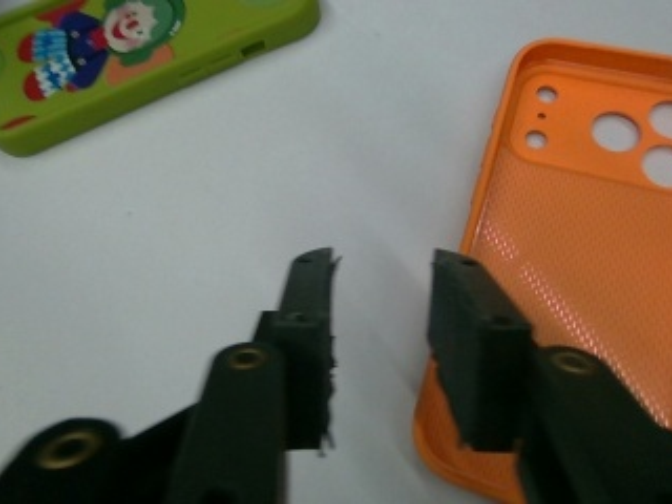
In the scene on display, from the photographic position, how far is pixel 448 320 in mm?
90

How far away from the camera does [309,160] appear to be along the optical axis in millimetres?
176

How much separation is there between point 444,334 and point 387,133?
10.3cm

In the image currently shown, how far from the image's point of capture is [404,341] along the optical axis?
0.146m

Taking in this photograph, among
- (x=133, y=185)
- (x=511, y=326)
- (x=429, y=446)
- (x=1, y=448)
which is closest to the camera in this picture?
(x=511, y=326)

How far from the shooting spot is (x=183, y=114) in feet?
0.632

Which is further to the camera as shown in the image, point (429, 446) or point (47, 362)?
point (47, 362)

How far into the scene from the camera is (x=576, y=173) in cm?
15.7

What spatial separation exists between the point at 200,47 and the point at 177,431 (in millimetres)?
169

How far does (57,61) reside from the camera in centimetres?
19.8

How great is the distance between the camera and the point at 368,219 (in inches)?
6.44

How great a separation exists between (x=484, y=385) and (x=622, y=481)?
2.7 centimetres

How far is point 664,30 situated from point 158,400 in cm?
23.1

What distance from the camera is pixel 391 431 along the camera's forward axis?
0.137m

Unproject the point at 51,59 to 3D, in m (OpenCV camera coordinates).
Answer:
(-0.125, -0.085, 0.200)

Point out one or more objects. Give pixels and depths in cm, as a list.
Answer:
- orange phone case (616, 229): 14.8 cm

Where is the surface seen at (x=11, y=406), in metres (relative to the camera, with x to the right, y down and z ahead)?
(-0.112, 0.054, 0.158)

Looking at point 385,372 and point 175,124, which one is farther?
point 175,124
